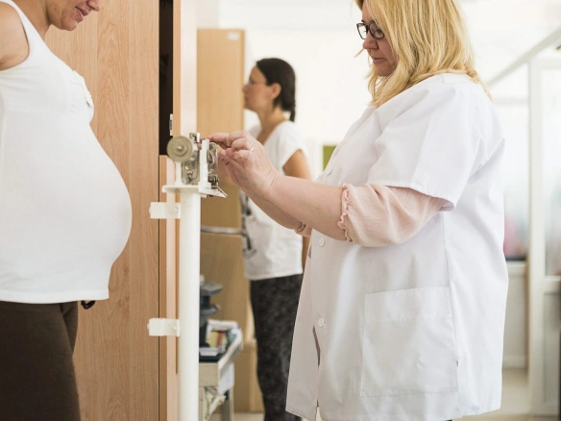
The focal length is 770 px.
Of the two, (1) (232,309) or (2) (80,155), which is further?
(1) (232,309)

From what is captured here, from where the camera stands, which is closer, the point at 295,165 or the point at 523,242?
the point at 295,165

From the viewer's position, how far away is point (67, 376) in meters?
1.38

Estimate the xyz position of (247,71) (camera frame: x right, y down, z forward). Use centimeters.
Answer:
(-19, -80, 441)

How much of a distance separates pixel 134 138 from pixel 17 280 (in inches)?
38.5

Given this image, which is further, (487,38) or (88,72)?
(487,38)

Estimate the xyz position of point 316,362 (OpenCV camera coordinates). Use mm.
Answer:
(69, 290, 1493)

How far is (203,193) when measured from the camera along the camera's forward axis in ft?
4.45

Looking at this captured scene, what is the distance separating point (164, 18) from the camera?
9.00ft

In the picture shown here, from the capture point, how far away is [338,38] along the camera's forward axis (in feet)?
30.2

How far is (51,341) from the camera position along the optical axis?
1.36 m

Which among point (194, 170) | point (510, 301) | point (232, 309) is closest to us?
point (194, 170)

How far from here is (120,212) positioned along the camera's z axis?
1.57 meters

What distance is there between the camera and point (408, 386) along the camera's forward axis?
1338 millimetres

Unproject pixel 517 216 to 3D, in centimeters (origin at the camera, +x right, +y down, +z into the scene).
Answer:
(192, 5, 628)

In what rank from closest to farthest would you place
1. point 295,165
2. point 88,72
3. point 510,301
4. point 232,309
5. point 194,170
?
1. point 194,170
2. point 88,72
3. point 295,165
4. point 232,309
5. point 510,301

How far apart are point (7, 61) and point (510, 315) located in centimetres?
521

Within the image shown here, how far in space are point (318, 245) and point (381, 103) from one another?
0.30m

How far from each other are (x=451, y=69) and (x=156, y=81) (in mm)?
1069

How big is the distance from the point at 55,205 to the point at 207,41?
2956mm

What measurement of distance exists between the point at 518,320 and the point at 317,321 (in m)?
4.88

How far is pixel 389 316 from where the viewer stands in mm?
1359

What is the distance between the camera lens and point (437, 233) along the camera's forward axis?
1.37 metres
